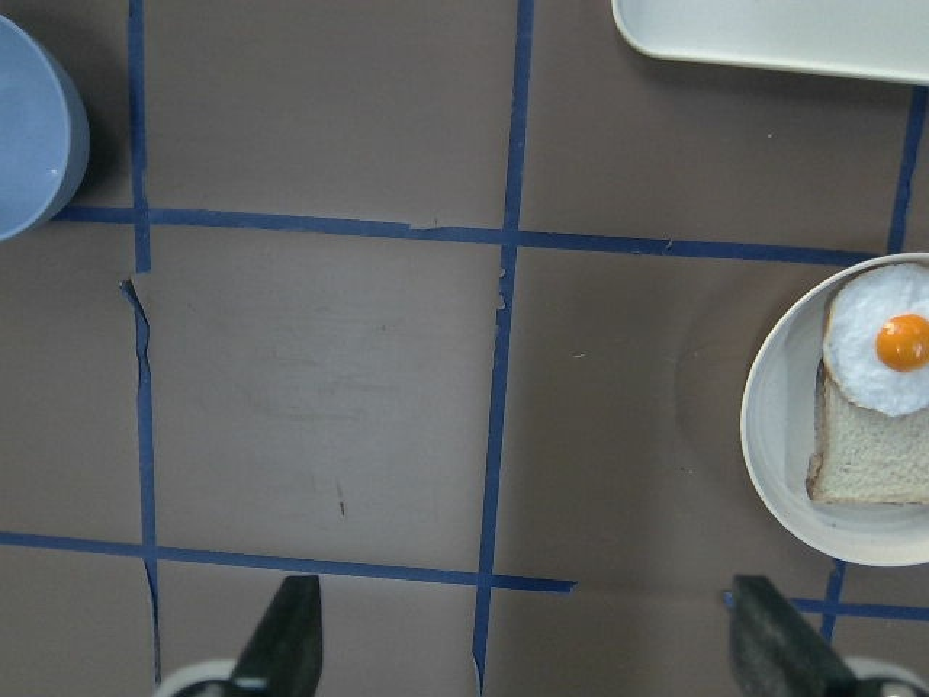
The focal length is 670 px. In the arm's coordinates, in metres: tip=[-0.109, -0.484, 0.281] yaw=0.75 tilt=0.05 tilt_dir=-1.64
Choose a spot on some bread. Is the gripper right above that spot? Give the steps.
Bread: pixel (868, 458)
Spot straight below the gripper: (507, 370)
Offset right in the image ≈ 0.232 m
Offset up in the image ≈ -0.059 m
Image right, in the arm's axes = (cos(yaw), sin(yaw)) = (cos(0.75), sin(0.75)) = (0.732, 0.682)
Image up, in the arm's axes = (-sin(yaw), cos(yaw)) = (-0.682, 0.732)
Move = offset right · image right + offset up · image up = 0.232 · (0.732, 0.682) + (-0.059) · (-0.682, 0.732) = (0.210, 0.115) m
New position = tip + move = (-0.109, -0.484) + (0.210, 0.115) = (0.101, -0.369) m
Length of the move = √(0.210² + 0.115²) = 0.239 m
Lined up (within 0.02 m)? 0.239 ≥ 0.02, so no
